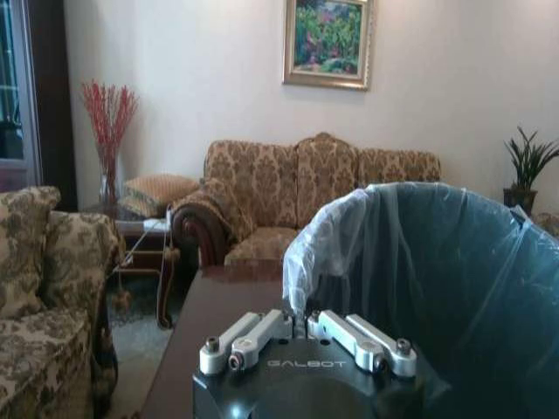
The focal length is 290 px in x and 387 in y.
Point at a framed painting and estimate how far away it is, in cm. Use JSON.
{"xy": [328, 32], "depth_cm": 258.6}
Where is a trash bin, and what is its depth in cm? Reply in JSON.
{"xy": [449, 271], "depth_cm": 31.4}
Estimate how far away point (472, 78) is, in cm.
279.2
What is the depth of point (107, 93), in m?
2.437
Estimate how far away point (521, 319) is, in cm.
27.1
